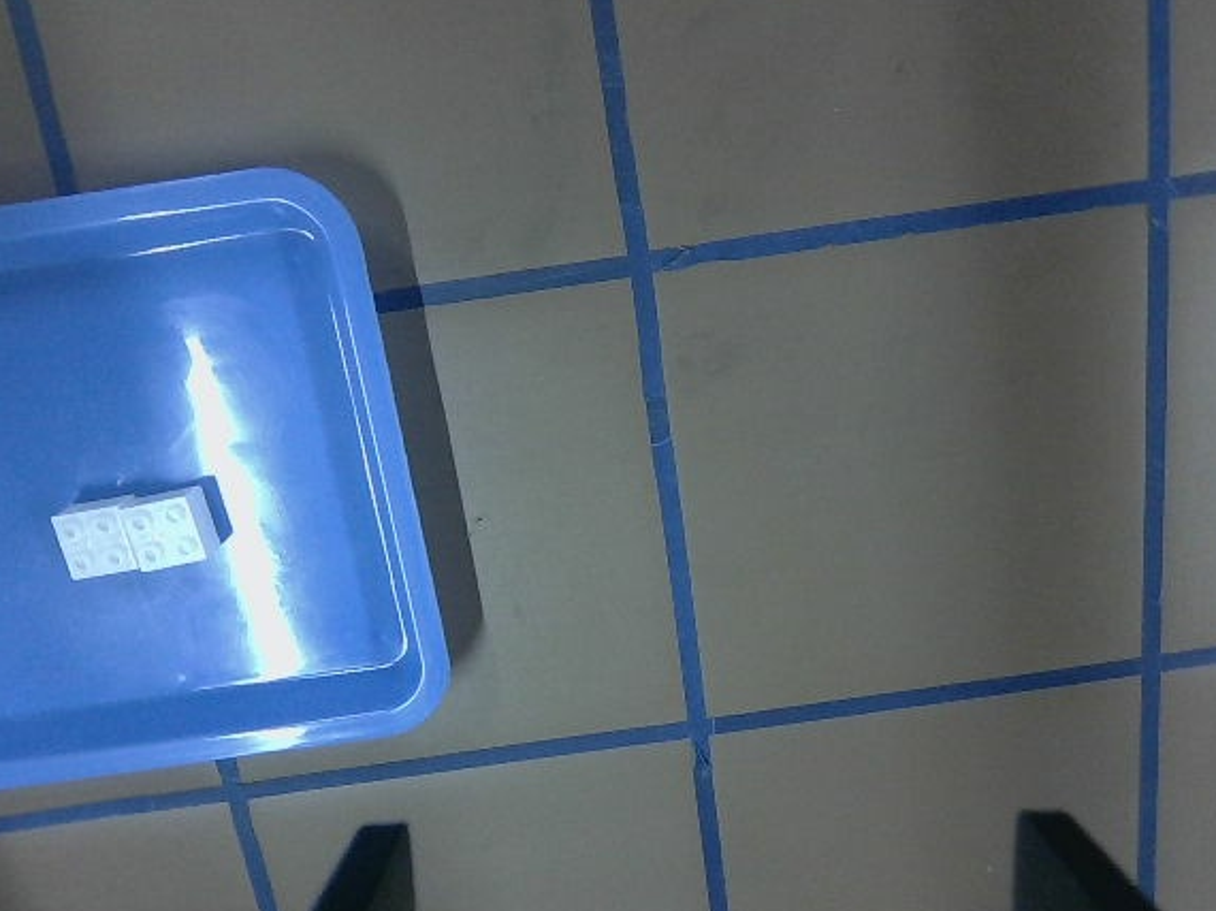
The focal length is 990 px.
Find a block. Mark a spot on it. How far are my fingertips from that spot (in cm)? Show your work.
Where the fingertips would meet: at (708, 846), depth ~ 16.0 cm
Block: at (171, 530), depth ~ 45.4 cm
Ahead = object depth - fingertip depth = 45.4 - 16.0 = 29.4 cm
Right of the fingertips ~ -22.7 cm
Down from the fingertips ~ -3.5 cm
Distance = sqrt(ahead**2 + right**2 + down**2) = sqrt(29.4**2 + (-22.7)**2 + (-3.5)**2) = 37.3 cm
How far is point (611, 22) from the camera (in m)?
0.421
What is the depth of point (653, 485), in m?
0.479
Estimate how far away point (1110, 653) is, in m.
0.513
